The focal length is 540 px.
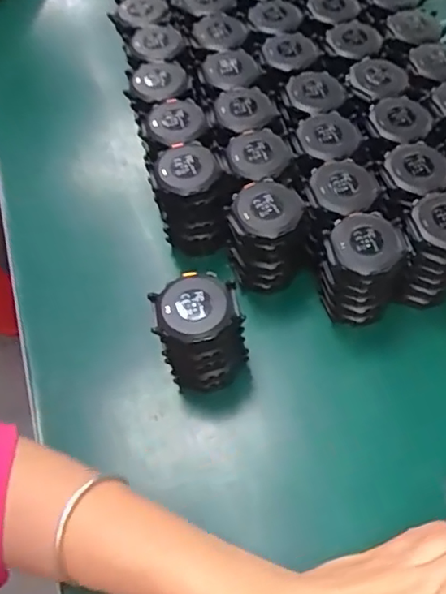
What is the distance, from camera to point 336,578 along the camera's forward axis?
0.963 feet

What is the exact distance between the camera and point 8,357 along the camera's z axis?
4.542ft

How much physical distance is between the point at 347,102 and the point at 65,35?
1.733 ft

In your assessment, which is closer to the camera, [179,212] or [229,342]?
[229,342]

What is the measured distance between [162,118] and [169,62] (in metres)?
0.070

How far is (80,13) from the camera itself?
747mm

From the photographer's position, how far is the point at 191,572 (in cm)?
29.0

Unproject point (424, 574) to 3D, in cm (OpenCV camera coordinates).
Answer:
(10.9, 15.1, 28.3)

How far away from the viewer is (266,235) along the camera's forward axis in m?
0.365

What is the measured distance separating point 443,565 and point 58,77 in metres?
0.845

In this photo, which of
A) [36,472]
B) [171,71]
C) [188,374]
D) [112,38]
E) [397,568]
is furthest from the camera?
[112,38]

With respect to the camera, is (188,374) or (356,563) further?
(188,374)

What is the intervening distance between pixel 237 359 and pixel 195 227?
112mm

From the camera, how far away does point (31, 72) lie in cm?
86.4

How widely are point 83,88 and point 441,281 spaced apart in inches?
27.54

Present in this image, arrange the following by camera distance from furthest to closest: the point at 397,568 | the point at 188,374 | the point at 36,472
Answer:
the point at 188,374
the point at 36,472
the point at 397,568

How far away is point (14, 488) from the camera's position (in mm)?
316

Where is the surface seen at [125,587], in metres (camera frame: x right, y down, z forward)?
(-0.051, 0.156, 0.295)

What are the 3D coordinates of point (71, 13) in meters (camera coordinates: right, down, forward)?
(-0.197, -0.376, 0.752)

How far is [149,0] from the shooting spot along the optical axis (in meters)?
0.514

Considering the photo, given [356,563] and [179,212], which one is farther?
[179,212]

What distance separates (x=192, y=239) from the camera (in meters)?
0.440

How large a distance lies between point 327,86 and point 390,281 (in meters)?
0.175
